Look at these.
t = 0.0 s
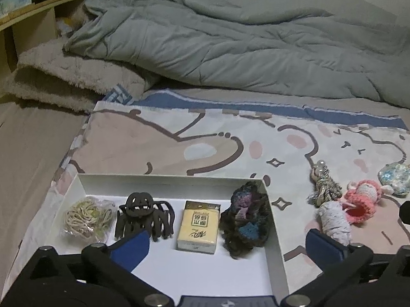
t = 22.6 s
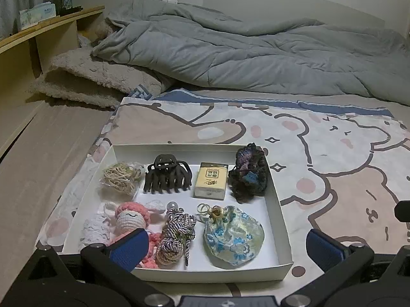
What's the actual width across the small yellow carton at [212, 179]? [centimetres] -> 5.5 cm
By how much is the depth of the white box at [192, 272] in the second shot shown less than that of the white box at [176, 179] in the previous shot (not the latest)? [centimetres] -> 9.5 cm
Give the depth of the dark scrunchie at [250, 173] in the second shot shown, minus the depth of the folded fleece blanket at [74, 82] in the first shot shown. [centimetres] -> -8.8 cm
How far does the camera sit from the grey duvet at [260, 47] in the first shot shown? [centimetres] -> 72.0 cm
